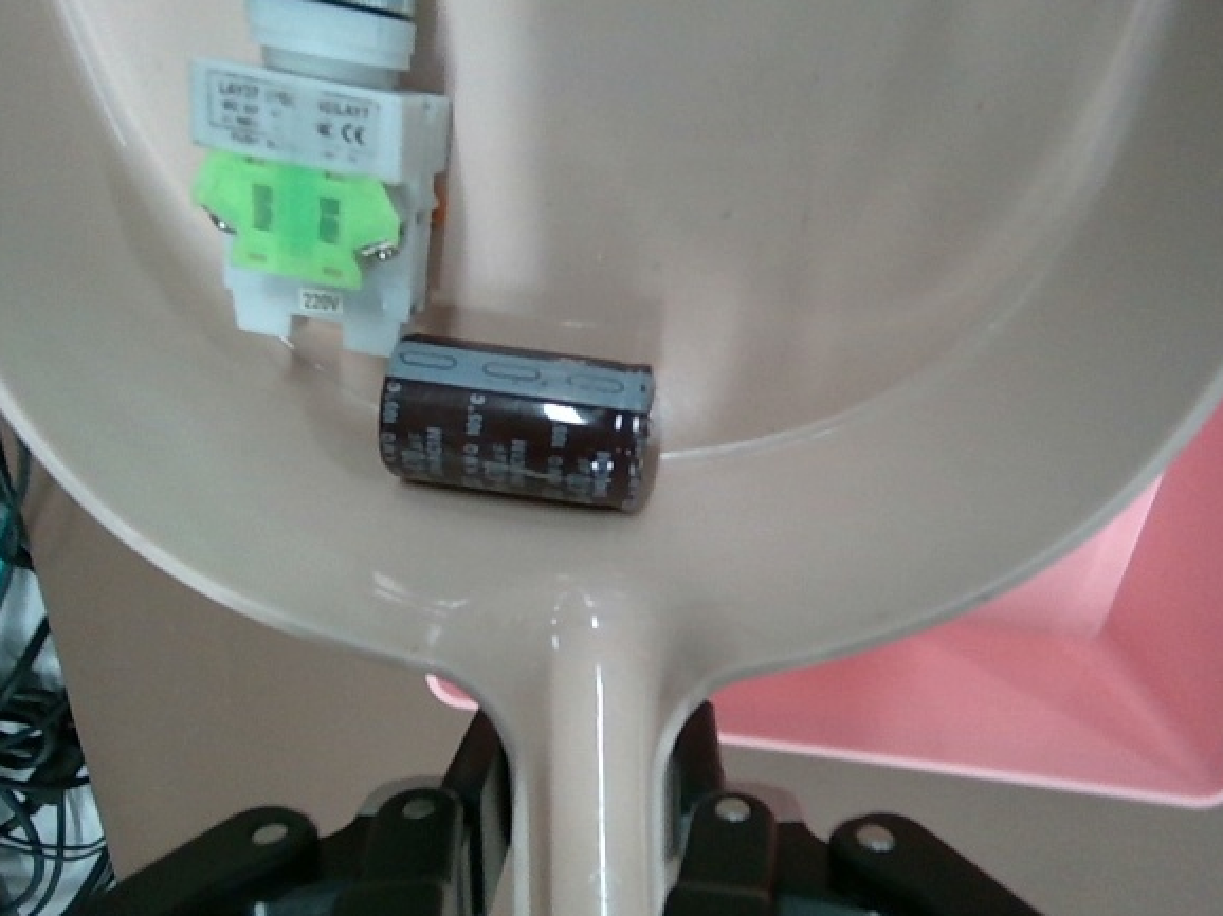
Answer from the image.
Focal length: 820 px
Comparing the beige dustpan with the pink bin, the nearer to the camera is the beige dustpan.
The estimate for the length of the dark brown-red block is 2 inches.
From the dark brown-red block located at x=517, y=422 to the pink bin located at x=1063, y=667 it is 13 inches.
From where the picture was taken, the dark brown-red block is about 7 inches away.
